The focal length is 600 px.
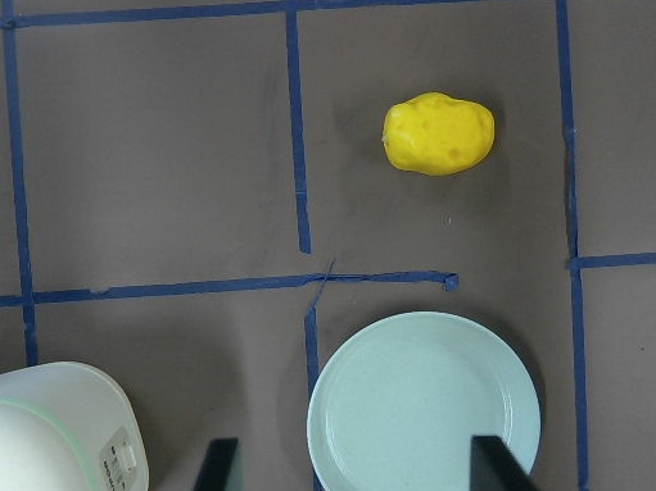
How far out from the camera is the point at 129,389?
52.3cm

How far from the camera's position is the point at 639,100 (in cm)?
53.7

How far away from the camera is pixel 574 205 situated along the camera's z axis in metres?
0.537

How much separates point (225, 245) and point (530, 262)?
0.271 meters

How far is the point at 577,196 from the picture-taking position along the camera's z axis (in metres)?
0.537

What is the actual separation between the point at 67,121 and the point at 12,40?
8.4 centimetres

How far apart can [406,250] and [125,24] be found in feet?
1.029

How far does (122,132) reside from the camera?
51.5cm

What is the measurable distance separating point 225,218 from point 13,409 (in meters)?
0.230

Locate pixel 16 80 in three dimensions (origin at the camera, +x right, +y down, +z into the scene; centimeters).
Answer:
(-27.0, -14.3, 50.9)

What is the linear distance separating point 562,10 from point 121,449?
0.517m

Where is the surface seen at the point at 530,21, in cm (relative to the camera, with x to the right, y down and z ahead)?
(17.7, -19.7, 53.0)

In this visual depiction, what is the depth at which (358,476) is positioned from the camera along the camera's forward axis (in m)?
0.524

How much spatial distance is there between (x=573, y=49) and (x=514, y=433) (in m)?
0.343

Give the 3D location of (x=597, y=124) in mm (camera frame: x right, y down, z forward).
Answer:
(238, -107, 536)

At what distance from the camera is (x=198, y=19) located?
516 mm

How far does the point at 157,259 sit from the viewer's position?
1.708 feet

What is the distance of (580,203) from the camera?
1.763ft
